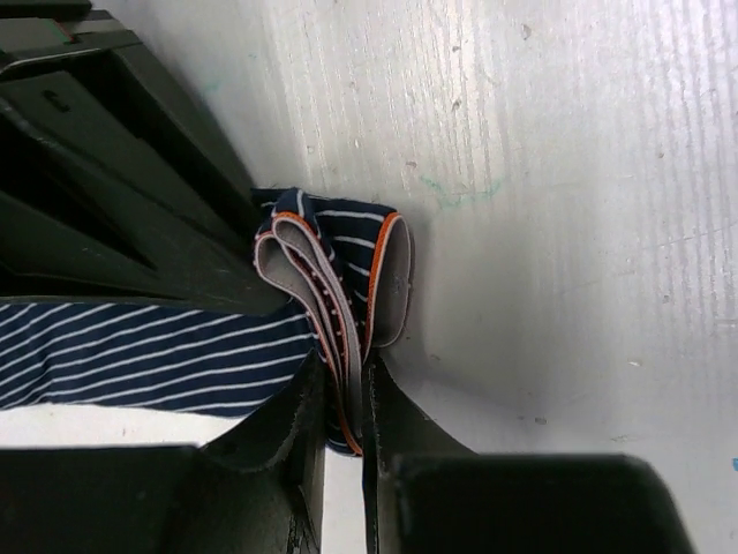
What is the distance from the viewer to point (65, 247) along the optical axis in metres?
0.12

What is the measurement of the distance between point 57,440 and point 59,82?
0.23 meters

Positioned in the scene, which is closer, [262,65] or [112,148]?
[112,148]

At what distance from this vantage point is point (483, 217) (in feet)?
0.42

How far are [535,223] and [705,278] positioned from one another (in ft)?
0.14

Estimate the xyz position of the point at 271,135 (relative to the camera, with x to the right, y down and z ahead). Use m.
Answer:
(-0.035, -0.048, 0.148)

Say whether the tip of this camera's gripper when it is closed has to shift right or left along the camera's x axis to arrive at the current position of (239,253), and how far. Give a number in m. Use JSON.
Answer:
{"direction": "left", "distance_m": 0.033}

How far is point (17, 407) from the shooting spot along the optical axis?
0.26m

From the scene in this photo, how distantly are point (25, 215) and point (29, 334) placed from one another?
0.473 feet

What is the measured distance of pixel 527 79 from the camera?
114 mm

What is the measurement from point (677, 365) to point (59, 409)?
0.29 meters

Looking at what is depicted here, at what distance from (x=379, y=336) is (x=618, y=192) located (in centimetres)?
7.9

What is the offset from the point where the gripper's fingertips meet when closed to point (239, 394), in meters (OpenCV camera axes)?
(-0.047, 0.021, 0.032)

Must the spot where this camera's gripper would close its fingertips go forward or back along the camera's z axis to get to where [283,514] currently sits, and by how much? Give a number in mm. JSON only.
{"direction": "back", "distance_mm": 68}

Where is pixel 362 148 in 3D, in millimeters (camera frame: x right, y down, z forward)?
(-4, -40, 136)

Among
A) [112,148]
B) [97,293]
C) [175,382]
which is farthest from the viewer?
[175,382]

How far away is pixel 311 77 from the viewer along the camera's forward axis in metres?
0.14

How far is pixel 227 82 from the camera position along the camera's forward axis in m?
0.15

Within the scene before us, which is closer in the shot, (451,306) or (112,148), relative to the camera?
(112,148)

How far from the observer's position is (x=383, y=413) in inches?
3.76

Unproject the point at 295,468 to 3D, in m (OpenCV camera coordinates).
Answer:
(-0.016, 0.037, 0.088)

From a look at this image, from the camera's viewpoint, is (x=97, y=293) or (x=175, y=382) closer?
(x=97, y=293)

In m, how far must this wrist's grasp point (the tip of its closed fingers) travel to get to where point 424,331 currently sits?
0.03

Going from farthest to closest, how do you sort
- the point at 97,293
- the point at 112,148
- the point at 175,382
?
the point at 175,382 → the point at 97,293 → the point at 112,148

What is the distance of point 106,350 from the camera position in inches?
8.05

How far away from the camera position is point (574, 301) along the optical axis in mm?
123
